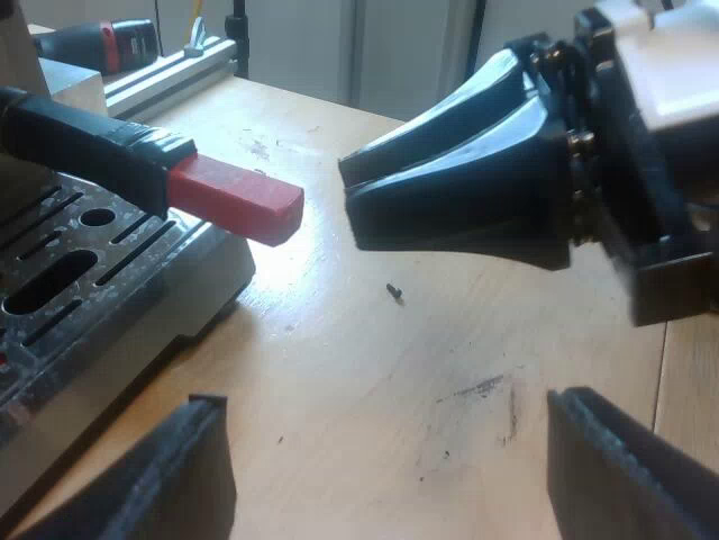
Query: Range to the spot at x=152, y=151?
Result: As far as I can tell, the spot at x=152, y=151 is 24.8cm from the camera.
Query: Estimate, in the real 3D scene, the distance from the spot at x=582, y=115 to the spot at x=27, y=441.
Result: Between the spot at x=582, y=115 and the spot at x=27, y=441, the distance is 25.1cm.
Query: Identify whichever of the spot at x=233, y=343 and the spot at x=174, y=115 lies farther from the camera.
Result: Of the spot at x=233, y=343 and the spot at x=174, y=115, the one sitting further away is the spot at x=174, y=115.
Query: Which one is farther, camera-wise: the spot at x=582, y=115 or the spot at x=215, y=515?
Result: Of the spot at x=582, y=115 and the spot at x=215, y=515, the more distant from the viewpoint is the spot at x=582, y=115.
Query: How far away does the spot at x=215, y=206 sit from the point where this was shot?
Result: The distance between the lens and the spot at x=215, y=206 is 24.8cm.
